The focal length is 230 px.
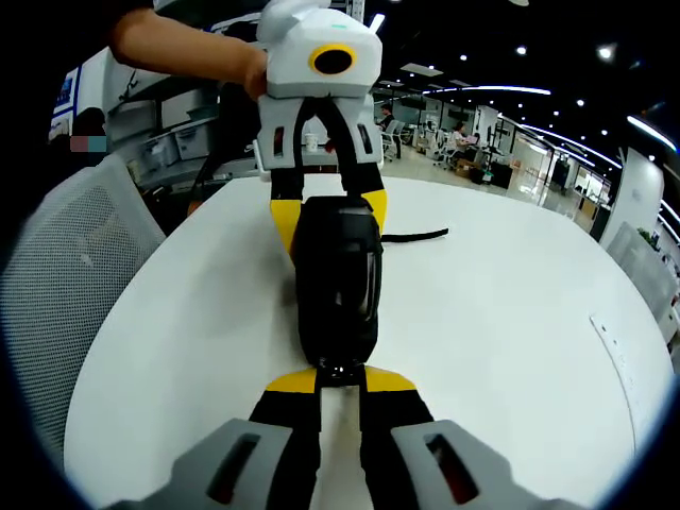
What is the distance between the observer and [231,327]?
147mm

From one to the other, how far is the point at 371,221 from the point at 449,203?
13.45 inches

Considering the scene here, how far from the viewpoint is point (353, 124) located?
5.72 inches

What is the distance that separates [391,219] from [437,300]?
0.497 ft

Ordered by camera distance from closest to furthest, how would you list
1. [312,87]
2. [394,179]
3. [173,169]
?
[312,87] < [394,179] < [173,169]

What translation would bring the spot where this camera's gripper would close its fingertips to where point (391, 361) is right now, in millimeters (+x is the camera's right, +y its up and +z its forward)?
(27, -4, 11)

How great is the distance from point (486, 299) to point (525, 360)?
0.246 ft

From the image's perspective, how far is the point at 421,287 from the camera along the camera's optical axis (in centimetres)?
19.6

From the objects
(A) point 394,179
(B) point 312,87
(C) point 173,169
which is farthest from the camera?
(C) point 173,169

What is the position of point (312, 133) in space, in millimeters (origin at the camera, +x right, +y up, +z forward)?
(-159, 646, 988)

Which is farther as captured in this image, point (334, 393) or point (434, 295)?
point (434, 295)

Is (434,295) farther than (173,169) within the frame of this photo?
No

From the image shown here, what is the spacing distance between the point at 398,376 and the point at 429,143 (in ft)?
18.124

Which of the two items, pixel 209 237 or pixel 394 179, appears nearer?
pixel 209 237

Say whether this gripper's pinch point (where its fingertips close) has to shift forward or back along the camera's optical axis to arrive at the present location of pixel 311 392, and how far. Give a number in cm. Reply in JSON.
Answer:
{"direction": "back", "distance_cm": 4.7}

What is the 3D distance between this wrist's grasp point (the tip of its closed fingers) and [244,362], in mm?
70

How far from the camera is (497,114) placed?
373.7 cm

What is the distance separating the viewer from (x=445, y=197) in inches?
16.24

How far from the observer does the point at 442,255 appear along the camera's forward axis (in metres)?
0.240

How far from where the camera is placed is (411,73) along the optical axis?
13.410ft

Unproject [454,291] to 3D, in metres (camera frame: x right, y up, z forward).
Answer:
(0.103, -0.028, 0.193)

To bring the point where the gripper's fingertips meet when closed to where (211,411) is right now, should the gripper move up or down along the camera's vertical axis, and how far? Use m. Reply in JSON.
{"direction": "down", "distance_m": 0.028}

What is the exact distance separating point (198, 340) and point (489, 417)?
0.688 feet

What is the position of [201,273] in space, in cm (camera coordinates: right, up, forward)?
(-14.3, -1.1, 19.1)

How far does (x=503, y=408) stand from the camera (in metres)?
0.099

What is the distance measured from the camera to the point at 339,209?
0.115 metres

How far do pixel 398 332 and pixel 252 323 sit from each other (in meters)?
0.109
